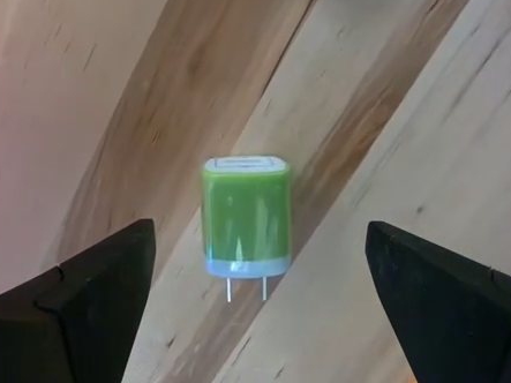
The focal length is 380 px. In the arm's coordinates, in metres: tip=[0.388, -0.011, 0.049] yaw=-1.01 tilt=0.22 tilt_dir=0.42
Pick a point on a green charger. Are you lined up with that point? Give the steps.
Green charger: at (247, 226)
Spot straight below the gripper: (258, 238)
Gap right in the picture ≈ -0.003 m
Gap up in the picture ≈ 0.003 m
Picture right, in the arm's axes = (cos(yaw), sin(yaw)) = (cos(-1.01), sin(-1.01)) = (0.532, -0.847)
Picture up, in the arm's axes = (-sin(yaw), cos(yaw)) = (0.847, 0.532)
Move = gap right × picture right + gap up × picture up = -0.003 × (0.532, -0.847) + 0.003 × (0.847, 0.532) = (0.001, 0.004) m
Target = tip + move = (0.388, -0.011) + (0.001, 0.004) = (0.389, -0.007) m
Length of the move = √(0.001² + 0.004²) = 0.004 m
Lined up (within 0.02 m)? 0.004 < 0.02, so yes
